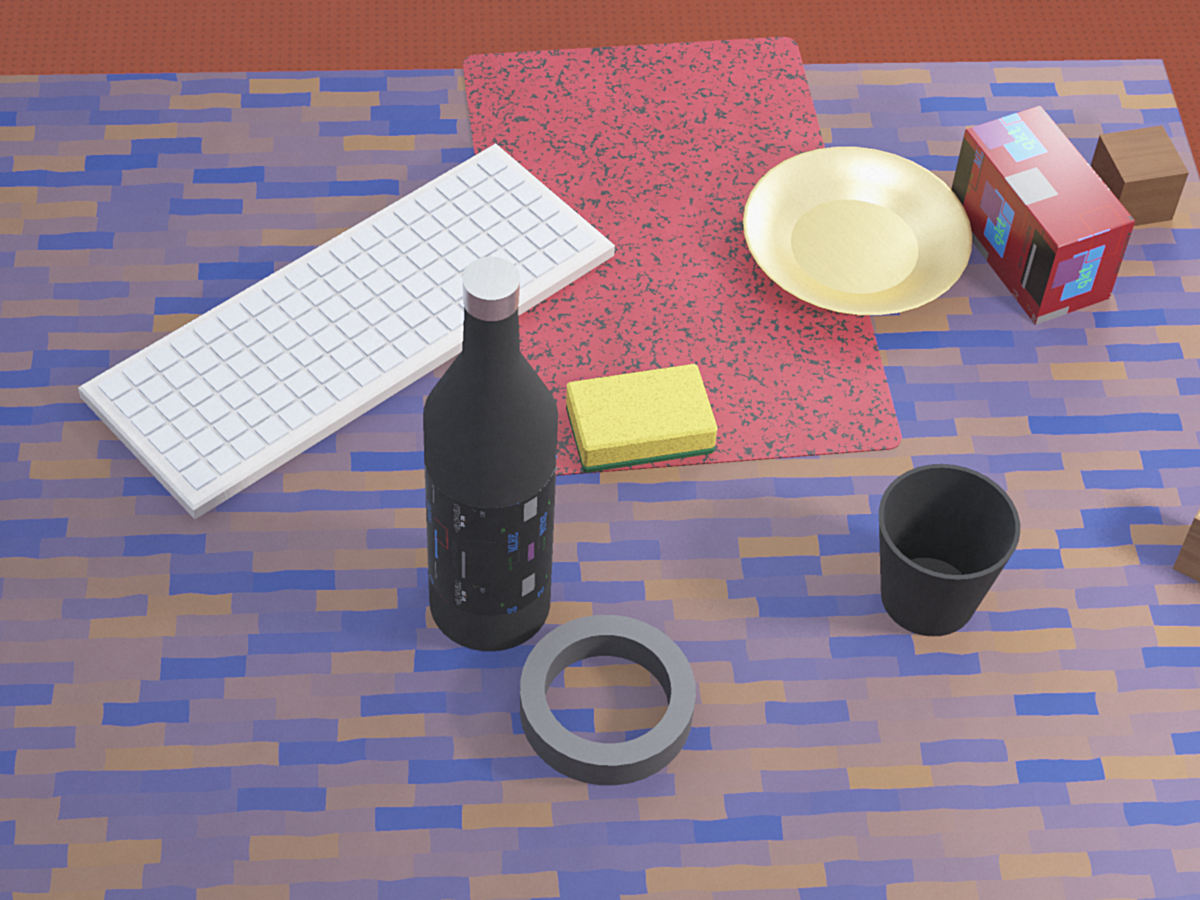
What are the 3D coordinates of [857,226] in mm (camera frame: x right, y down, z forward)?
(184, -160, 1608)

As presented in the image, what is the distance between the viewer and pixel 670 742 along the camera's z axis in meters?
1.321

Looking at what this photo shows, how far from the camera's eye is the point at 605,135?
65.34 inches

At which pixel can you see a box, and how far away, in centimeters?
[1040,214], 151.8 centimeters

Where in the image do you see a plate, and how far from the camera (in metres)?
(857, 230), 1.606 metres

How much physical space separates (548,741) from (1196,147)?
5.659 ft

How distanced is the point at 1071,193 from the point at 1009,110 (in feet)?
0.602

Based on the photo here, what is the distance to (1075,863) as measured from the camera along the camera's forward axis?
131.1 cm

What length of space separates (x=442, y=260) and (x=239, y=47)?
134.9 centimetres

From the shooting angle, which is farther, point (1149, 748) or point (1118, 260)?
point (1118, 260)

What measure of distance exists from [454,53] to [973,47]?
660mm

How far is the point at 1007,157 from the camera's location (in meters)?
1.550

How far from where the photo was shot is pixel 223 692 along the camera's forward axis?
4.454 ft

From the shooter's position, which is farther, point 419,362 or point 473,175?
point 473,175

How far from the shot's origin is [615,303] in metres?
1.559

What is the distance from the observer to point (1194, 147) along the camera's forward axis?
2.766 meters

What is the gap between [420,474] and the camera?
1.464 metres

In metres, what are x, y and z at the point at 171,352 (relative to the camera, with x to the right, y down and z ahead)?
(-0.285, -0.065, 1.494)
